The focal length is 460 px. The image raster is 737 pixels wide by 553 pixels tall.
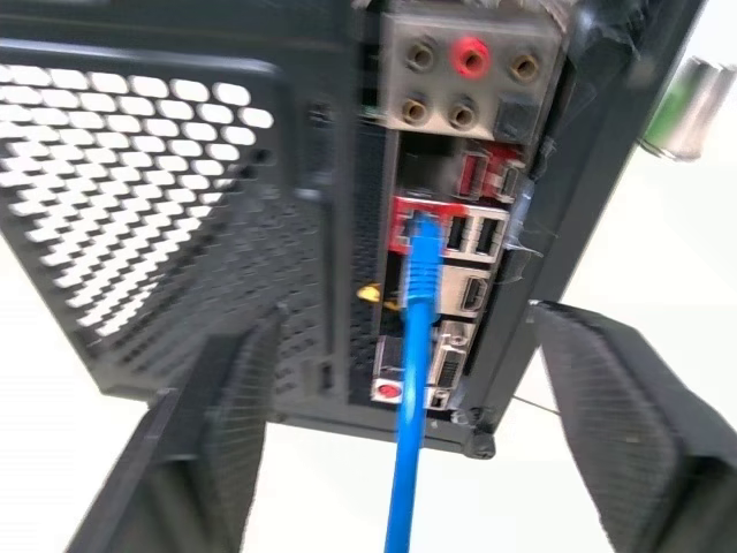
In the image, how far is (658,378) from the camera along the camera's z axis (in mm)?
69

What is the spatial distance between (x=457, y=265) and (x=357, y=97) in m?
0.06

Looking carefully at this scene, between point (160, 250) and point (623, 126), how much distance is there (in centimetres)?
13.7

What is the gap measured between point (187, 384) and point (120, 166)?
0.280 feet

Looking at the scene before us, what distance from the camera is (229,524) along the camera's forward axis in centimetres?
6.7

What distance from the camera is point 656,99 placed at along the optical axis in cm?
10.2

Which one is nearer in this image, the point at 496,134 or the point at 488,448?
the point at 496,134

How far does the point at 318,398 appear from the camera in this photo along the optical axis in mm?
197

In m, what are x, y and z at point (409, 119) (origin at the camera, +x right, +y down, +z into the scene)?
(0.011, -0.038, 0.110)

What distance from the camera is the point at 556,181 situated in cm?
11.8

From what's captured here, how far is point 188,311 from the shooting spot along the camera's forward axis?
0.549 ft

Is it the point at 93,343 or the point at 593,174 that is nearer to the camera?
the point at 593,174

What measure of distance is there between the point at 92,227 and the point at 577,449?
0.15 meters

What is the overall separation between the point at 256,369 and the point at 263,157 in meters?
0.06

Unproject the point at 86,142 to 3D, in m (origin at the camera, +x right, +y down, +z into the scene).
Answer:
(-0.076, -0.037, 0.124)

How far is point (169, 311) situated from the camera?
0.17m

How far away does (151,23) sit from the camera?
103 mm

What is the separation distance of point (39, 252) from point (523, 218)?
0.16 m

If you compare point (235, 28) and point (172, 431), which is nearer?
point (172, 431)

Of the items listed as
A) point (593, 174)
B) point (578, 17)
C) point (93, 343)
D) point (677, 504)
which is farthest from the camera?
point (93, 343)

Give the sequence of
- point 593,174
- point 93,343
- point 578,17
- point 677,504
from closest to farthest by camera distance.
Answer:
1. point 677,504
2. point 578,17
3. point 593,174
4. point 93,343

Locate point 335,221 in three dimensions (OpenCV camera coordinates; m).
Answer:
(-0.008, -0.016, 0.134)

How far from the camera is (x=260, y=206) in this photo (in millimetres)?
132
